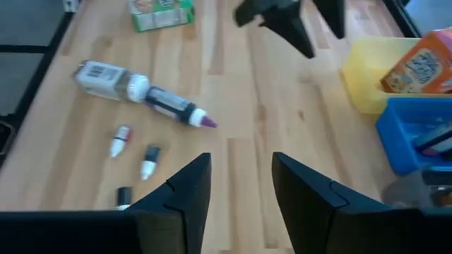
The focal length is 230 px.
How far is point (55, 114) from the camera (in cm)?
36.6
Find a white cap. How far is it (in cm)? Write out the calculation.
Pixel: (138, 87)
Endpoints: (133, 101), (143, 75)
Size in pixels = sqrt((143 - 133)**2 + (101 - 75)**2) = 28 px
True size ~ 4.5 cm
Distance from the camera = focal length * true size / size in pixels = 230 * 4.5 / 28 = 37.0 cm
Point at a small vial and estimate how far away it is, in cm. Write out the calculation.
Pixel: (106, 80)
Endpoints: (74, 72), (147, 91)
Size in pixels = sqrt((147 - 74)**2 + (91 - 72)**2) = 75 px
True size ~ 11.8 cm
Distance from the camera = focal length * true size / size in pixels = 230 * 11.8 / 75 = 36.2 cm
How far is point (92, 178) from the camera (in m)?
0.320
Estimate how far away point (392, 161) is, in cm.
34.5
